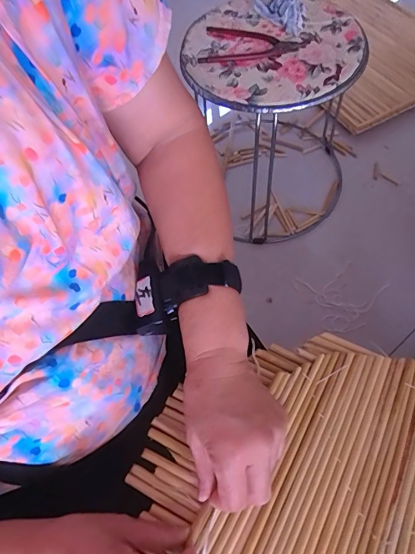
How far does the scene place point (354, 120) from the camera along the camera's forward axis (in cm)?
93.7

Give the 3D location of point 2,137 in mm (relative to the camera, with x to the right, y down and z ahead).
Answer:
(-104, -71, 196)

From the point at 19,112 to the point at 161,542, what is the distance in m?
0.32

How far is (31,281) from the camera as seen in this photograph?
268 millimetres

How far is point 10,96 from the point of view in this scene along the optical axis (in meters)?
0.20

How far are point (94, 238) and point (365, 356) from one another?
1.011ft

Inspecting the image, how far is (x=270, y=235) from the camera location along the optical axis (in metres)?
0.82

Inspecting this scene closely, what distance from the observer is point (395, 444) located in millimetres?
365

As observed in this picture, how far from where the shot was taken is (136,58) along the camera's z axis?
0.28m

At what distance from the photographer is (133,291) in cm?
37.1

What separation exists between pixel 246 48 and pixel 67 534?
26.28 inches

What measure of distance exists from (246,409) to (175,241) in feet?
0.51

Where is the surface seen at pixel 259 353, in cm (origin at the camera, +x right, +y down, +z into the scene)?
(5.5, 8.2, 41.4)

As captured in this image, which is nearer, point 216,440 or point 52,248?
point 52,248

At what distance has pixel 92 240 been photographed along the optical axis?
11.55 inches

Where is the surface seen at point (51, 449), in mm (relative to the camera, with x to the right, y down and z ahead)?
(-129, 142, 318)

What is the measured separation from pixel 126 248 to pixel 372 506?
0.30 meters

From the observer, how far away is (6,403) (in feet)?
0.96

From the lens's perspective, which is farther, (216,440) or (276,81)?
(276,81)

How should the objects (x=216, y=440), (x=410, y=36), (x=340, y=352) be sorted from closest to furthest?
(x=216, y=440)
(x=340, y=352)
(x=410, y=36)

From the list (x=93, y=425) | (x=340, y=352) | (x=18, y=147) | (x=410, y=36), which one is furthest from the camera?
(x=410, y=36)

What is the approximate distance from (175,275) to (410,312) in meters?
0.55
